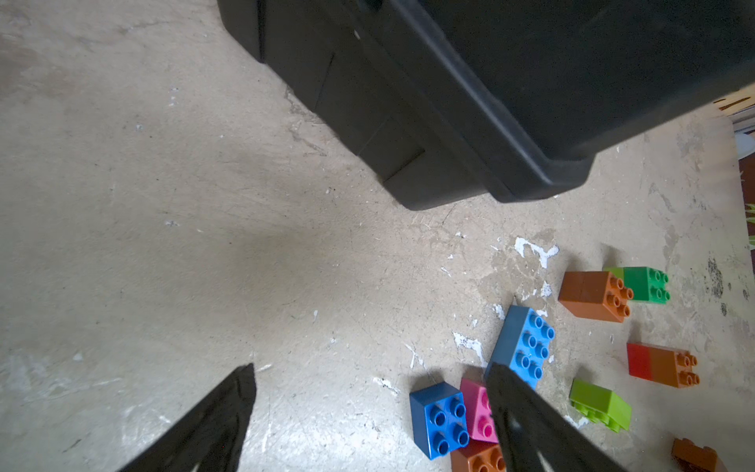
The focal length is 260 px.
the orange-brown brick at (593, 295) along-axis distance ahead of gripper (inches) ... 4.8
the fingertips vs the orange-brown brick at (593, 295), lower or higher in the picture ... lower
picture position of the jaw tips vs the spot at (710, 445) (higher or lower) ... higher
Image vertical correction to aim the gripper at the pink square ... down
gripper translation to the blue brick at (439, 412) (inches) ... 1.6 right, 3.3 down, 1.6 forward
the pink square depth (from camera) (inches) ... 7.1
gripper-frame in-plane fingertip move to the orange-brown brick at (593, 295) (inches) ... 7.7 right, 2.6 down
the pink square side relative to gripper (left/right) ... right
